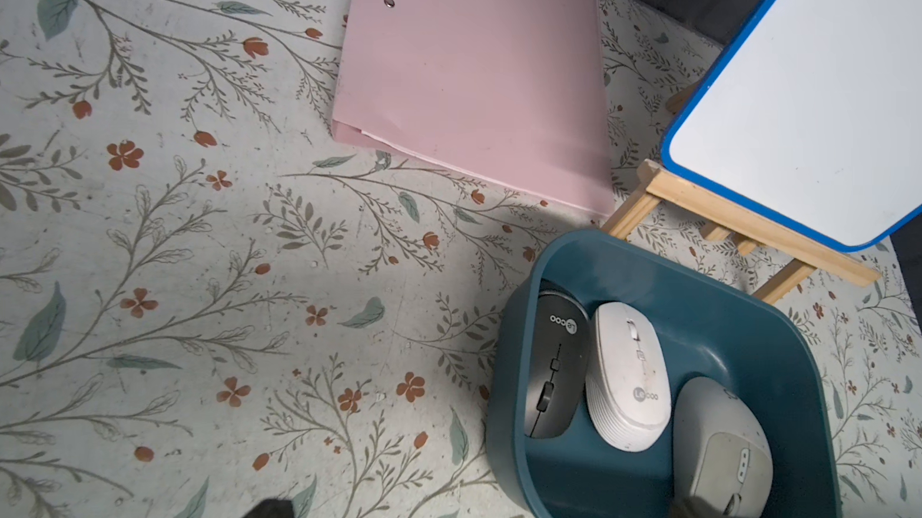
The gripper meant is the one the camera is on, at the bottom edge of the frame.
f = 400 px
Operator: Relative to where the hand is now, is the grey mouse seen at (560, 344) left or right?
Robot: right
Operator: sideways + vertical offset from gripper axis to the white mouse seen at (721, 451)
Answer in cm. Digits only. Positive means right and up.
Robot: [16.7, -12.3]
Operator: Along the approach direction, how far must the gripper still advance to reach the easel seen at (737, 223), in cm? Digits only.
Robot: 20.1
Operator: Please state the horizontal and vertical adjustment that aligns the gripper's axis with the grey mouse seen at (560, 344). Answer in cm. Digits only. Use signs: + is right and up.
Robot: [5.4, -5.1]
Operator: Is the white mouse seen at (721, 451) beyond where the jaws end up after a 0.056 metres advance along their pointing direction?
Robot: Yes
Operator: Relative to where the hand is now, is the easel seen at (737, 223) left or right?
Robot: right
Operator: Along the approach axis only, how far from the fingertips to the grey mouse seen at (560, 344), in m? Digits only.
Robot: 0.146
